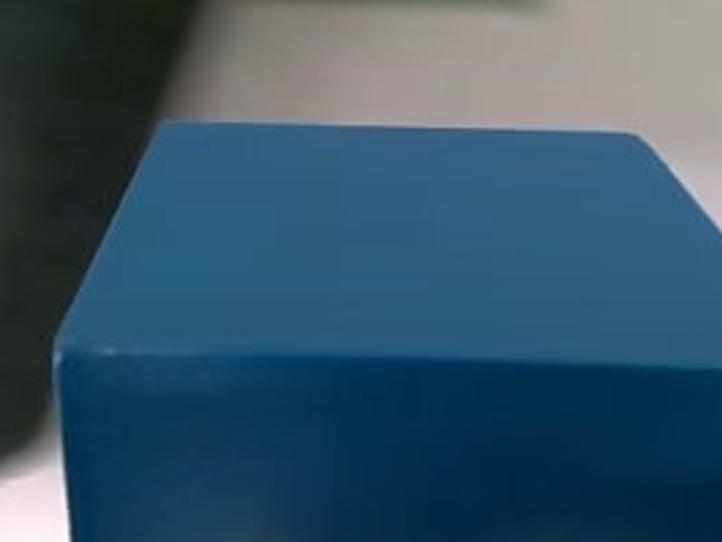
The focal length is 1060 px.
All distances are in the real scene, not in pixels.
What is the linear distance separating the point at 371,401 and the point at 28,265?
15.0 cm

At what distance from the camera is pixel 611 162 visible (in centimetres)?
8.6

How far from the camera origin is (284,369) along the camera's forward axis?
0.179ft

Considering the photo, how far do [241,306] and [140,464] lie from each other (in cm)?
1.0

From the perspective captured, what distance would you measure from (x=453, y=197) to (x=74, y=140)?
0.13 metres

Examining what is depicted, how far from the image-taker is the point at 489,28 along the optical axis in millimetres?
211

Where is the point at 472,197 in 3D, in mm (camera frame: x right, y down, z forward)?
(8, -5, 77)

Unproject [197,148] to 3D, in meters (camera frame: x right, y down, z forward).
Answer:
(-0.013, -0.010, 0.085)

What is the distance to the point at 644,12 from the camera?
0.655 ft

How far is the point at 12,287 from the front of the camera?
191mm

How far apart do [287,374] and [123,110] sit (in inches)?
5.90

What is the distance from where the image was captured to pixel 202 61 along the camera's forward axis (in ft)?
0.76

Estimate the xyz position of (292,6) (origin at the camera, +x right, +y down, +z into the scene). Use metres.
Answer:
(-0.015, -0.055, 0.226)

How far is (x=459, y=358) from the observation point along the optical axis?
0.06 m

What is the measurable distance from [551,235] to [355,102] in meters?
0.15

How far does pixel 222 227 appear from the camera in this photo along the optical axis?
7.0 cm

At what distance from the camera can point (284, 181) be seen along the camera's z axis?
0.08m
